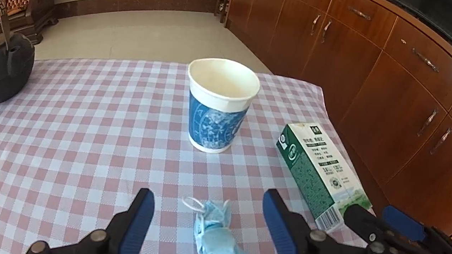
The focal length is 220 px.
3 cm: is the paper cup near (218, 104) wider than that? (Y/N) Y
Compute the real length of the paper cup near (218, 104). ~9.8 cm
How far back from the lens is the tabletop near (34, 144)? ~20.4 cm
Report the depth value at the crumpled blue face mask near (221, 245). ~12.7 cm
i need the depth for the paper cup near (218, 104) ~18.2 cm
